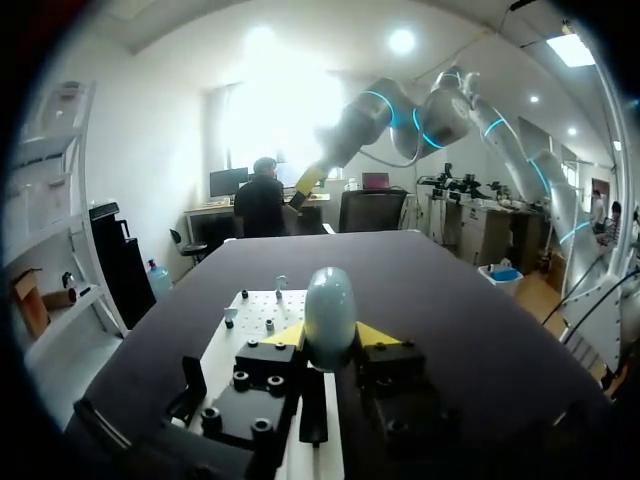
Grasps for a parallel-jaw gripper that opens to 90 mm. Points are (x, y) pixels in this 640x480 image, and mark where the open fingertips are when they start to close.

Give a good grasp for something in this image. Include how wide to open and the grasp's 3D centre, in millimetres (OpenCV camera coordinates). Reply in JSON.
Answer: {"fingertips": [[267, 299], [295, 284]], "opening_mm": 62, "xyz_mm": [-78, 77, 334]}

